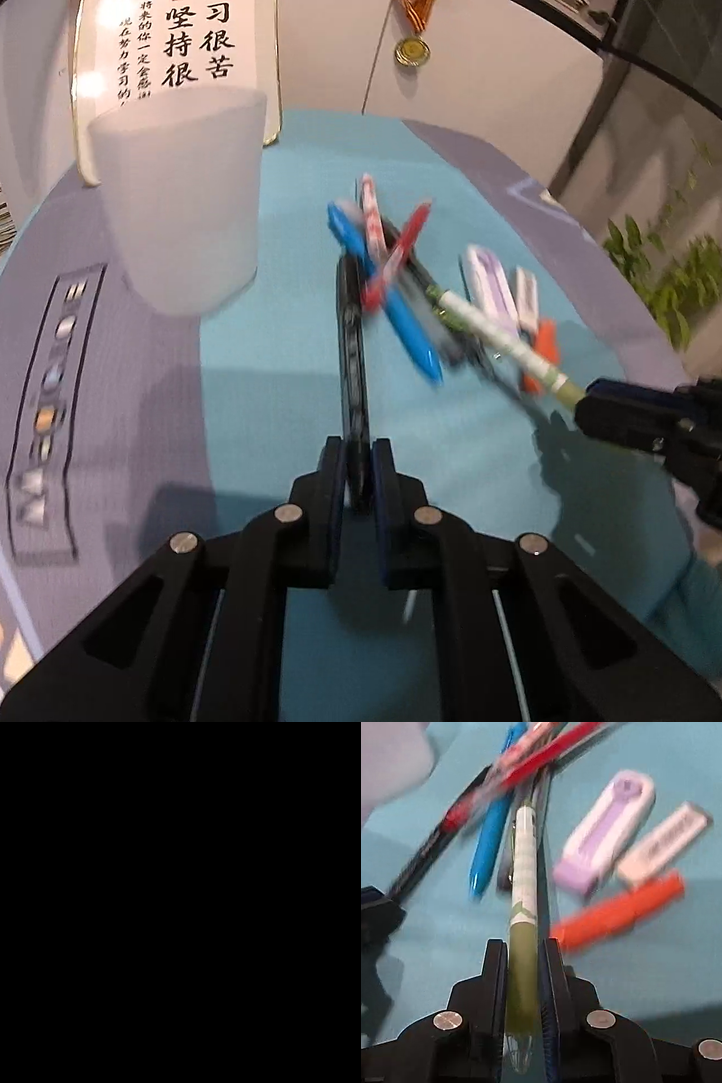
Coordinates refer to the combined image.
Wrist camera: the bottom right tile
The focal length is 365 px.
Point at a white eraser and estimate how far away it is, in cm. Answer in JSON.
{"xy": [666, 842], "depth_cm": 16.8}
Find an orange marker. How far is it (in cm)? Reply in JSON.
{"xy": [619, 913], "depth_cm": 15.3}
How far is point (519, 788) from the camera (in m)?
0.207
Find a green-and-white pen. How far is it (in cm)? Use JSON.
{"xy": [525, 866], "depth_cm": 15.8}
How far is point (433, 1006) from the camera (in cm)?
15.5
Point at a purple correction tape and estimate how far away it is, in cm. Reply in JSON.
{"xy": [607, 824], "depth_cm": 17.7}
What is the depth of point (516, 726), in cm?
24.8
